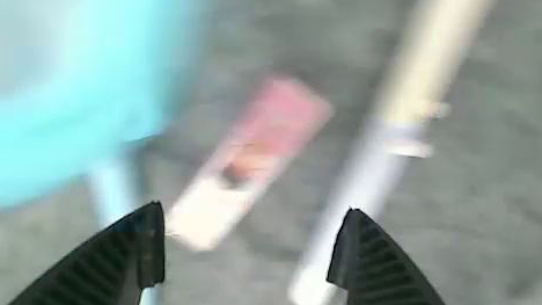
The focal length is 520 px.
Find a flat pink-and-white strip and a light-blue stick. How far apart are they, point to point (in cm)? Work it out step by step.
Flat pink-and-white strip: at (251, 155), depth ~ 15.5 cm
Light-blue stick: at (118, 198), depth ~ 17.1 cm
Gap in the image plane ~ 4.5 cm
Depth gap = 17.1 - 15.5 = 1.6 cm
Total distance = sqrt(gap in the image plane**2 + depth gap**2) = sqrt(4.5**2 + 1.6**2) = 4.8 cm
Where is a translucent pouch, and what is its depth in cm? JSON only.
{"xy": [2, 35], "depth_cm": 15.4}
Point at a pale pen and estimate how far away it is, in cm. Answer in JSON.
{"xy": [419, 81], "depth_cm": 15.8}
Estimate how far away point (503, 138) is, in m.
0.164
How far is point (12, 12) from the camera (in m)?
0.152
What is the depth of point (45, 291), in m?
0.097
